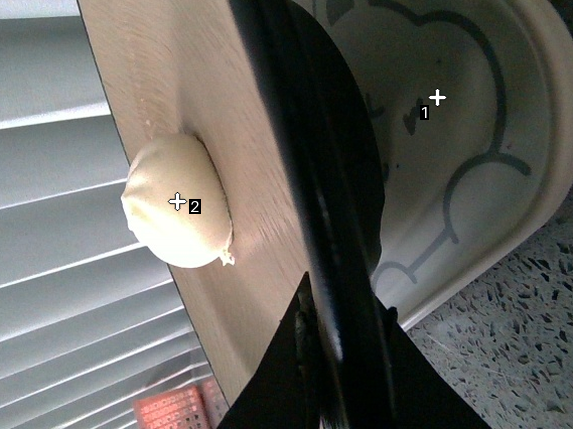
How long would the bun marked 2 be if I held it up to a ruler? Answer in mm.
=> 59 mm
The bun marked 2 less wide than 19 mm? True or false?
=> false
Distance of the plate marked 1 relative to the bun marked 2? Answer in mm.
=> 108 mm
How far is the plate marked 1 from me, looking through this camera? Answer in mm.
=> 97 mm
